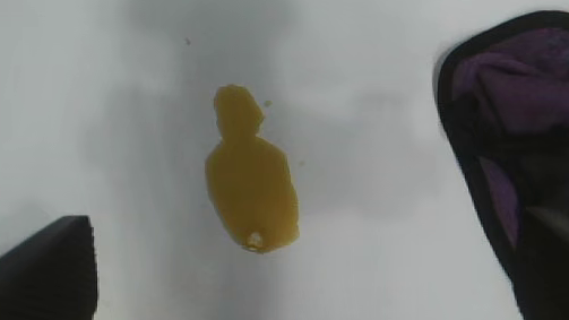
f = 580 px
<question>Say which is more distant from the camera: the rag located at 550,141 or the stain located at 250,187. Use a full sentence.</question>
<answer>Between the rag located at 550,141 and the stain located at 250,187, the object deeper in the scene is the stain.</answer>
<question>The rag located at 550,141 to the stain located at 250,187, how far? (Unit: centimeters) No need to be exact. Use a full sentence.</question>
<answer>The rag located at 550,141 and the stain located at 250,187 are 14 cm apart.</answer>
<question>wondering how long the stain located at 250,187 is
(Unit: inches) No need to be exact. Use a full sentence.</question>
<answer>End to end, the stain located at 250,187 spans about 3 in.</answer>
